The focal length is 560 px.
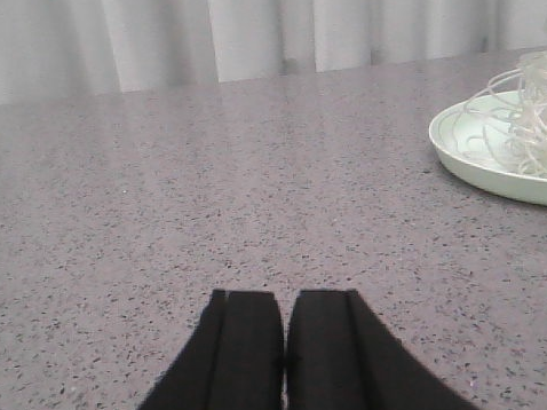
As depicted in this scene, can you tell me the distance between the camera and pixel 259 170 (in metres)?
0.414

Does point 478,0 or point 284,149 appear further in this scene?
point 478,0

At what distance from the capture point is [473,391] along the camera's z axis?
19.9cm

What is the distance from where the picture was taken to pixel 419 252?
285 mm

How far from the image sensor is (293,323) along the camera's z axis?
0.346 feet

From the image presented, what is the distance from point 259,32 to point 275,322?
0.626m

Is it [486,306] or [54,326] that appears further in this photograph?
[54,326]

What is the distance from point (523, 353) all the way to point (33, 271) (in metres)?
0.251

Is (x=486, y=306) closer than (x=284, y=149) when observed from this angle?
Yes

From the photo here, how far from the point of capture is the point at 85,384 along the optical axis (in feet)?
0.749

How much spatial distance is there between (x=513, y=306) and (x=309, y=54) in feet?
1.702

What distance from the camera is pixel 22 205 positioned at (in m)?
0.408

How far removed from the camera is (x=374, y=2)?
0.685m

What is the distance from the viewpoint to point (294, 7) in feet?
2.249

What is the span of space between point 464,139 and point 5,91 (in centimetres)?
57.8

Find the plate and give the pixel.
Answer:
(470, 156)

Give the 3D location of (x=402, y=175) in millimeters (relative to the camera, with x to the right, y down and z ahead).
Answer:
(86, -19, 372)

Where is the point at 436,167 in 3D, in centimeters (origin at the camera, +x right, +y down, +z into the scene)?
(11.1, -2.5, 37.9)
